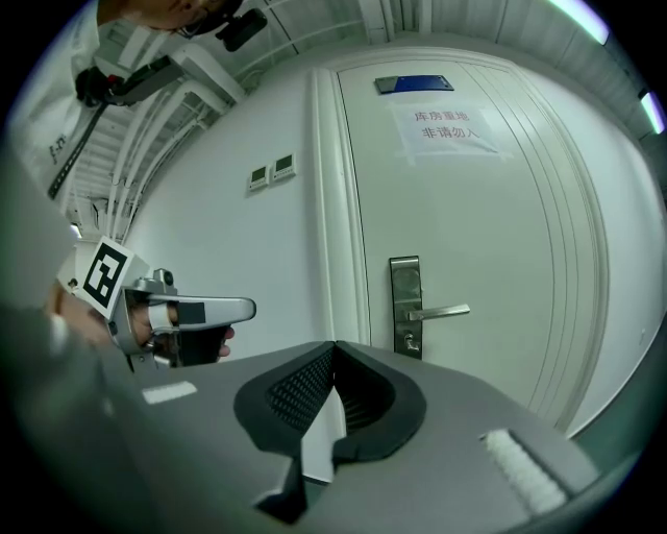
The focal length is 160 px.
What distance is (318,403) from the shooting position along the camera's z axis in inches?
3.59

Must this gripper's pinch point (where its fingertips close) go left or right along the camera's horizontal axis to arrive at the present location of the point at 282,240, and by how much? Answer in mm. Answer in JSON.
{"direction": "left", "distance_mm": 151}

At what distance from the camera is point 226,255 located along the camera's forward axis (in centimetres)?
53.3

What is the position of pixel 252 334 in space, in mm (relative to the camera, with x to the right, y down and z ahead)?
(-287, 238, 483)

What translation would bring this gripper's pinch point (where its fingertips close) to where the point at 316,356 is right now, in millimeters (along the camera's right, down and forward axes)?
(-5, 5, -14)

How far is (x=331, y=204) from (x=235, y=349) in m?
0.63

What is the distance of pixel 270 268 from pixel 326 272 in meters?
0.19

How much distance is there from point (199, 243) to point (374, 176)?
791 millimetres

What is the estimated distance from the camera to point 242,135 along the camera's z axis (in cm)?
56.4

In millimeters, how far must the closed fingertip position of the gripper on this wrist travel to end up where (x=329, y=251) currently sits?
297

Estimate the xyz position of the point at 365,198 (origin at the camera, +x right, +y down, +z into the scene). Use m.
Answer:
(0.077, -0.175, 0.390)

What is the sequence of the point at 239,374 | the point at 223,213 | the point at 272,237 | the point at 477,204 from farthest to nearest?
the point at 223,213 > the point at 272,237 > the point at 477,204 > the point at 239,374

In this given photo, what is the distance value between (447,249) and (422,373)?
1.171 ft

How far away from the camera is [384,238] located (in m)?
0.38

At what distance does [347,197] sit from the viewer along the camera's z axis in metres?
0.40

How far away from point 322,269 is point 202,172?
0.93 meters

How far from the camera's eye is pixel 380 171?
0.38 meters

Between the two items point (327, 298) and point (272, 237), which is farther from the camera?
point (272, 237)

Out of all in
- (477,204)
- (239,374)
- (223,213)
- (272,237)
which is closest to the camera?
(239,374)

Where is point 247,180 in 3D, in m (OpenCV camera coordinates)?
(-0.340, -0.326, 0.519)

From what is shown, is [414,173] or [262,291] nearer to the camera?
[414,173]

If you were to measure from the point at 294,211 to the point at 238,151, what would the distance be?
49.6 cm

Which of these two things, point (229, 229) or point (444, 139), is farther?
point (229, 229)

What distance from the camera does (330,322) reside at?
38.0cm

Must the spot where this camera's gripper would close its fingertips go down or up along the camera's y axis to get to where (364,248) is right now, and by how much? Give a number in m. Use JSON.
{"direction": "up", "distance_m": 0.095}

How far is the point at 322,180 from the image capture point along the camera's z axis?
402 millimetres

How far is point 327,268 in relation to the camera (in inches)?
15.30
